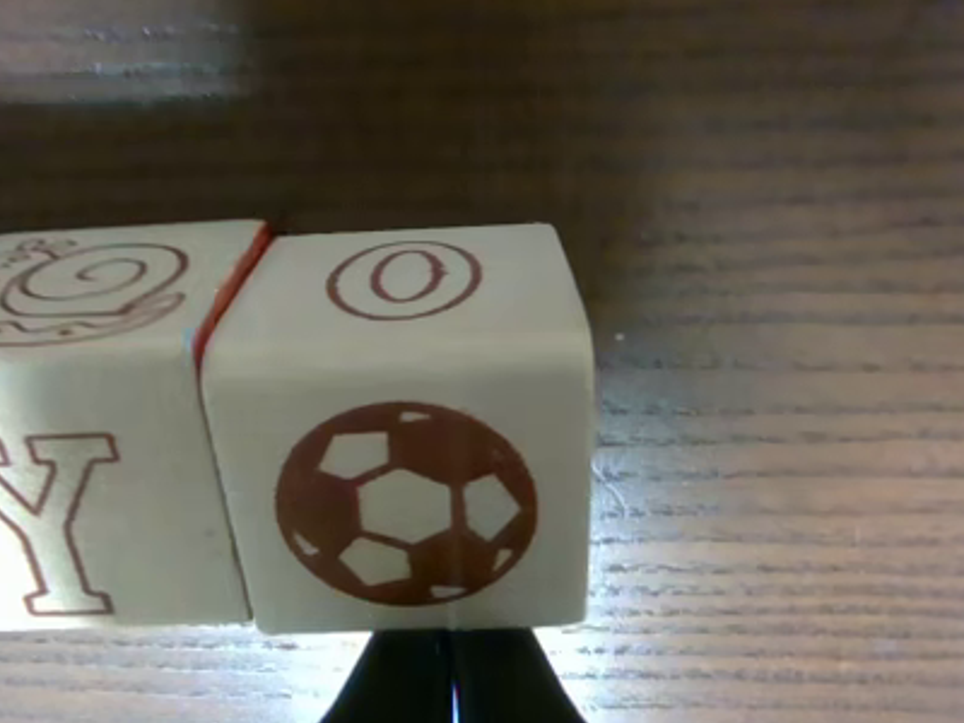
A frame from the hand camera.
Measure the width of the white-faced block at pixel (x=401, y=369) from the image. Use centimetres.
3.0
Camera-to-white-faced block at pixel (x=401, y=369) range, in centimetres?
5.9
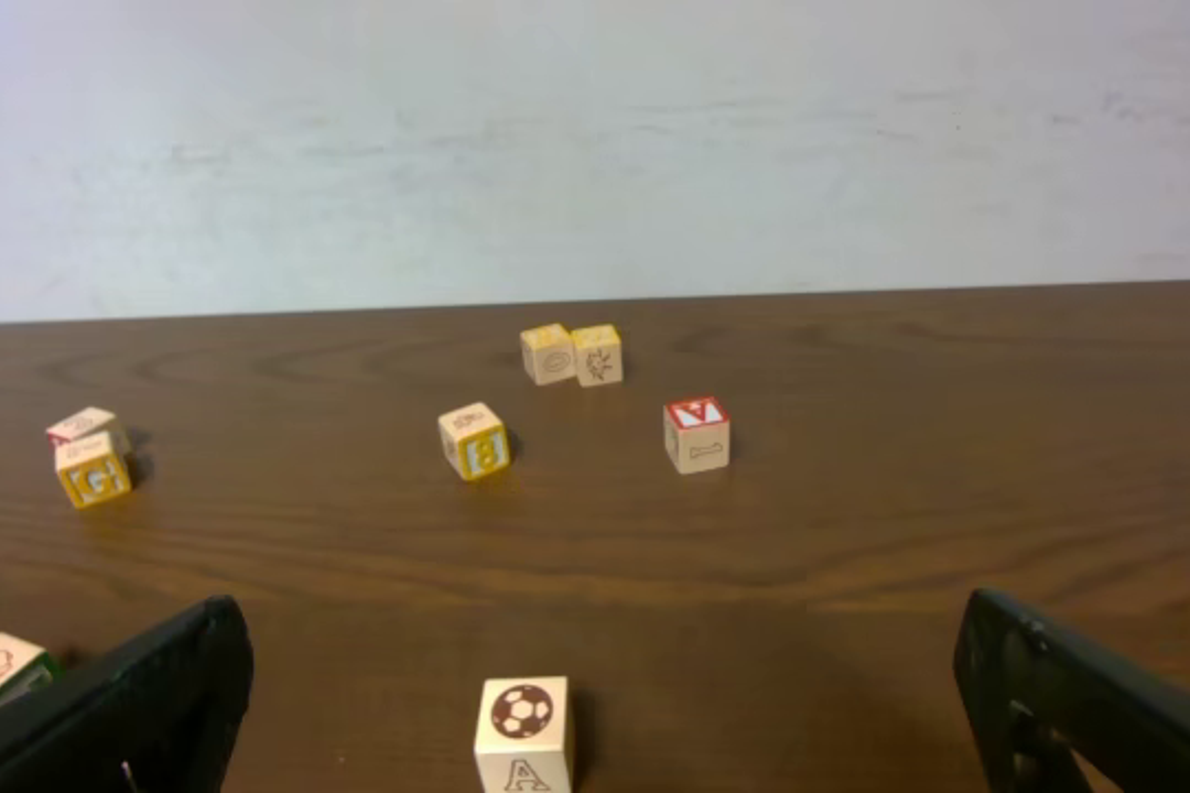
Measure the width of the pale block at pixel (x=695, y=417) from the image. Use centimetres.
3.3
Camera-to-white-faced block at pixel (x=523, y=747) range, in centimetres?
23.2
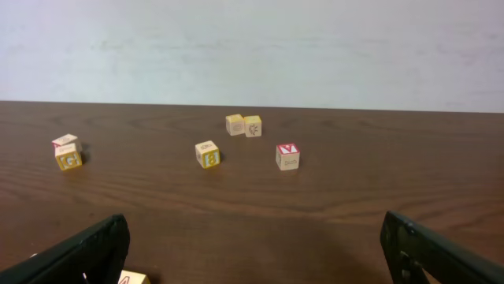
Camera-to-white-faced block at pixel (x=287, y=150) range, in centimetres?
38.5
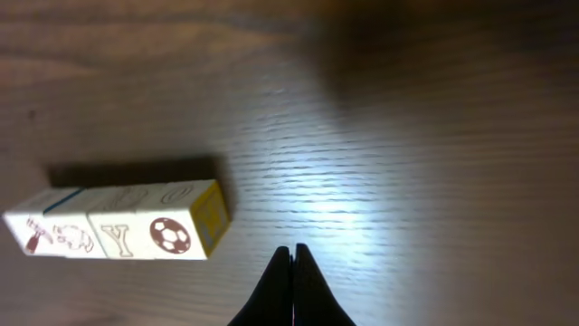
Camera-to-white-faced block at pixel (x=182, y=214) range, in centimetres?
13.1
